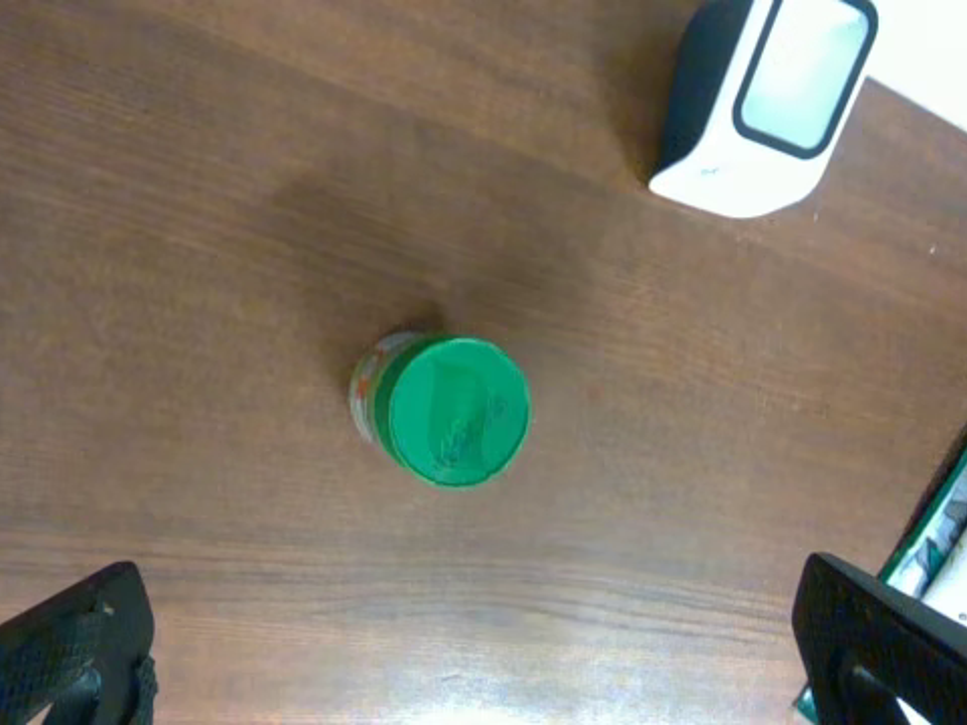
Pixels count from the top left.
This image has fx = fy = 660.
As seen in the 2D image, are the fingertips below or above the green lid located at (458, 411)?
below
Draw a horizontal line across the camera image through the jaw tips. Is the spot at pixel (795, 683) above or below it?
below
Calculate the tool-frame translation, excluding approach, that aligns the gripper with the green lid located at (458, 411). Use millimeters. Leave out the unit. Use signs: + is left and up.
8, -70
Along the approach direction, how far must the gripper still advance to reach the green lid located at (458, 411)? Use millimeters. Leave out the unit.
173
